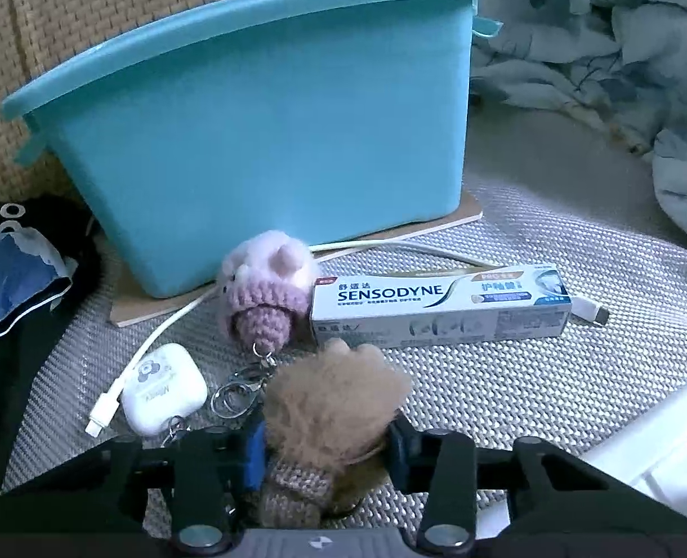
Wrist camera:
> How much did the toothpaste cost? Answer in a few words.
Can't tell from the photo.
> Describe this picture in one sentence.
A black gripper is at a fluffy brown plush toy on a silvery woven surface, with a pink knitted plush, a Sensodyne box, a white earbud-style case, a white cable and a large blue bin nearby.
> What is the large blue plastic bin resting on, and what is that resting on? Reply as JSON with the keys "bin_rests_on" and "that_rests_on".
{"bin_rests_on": "a thin flat board", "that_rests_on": "a silvery-grey woven surface"}
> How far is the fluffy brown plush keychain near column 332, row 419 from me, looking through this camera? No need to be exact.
approx. 124 mm
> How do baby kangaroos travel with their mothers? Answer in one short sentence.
They ride in their mother's pouch.
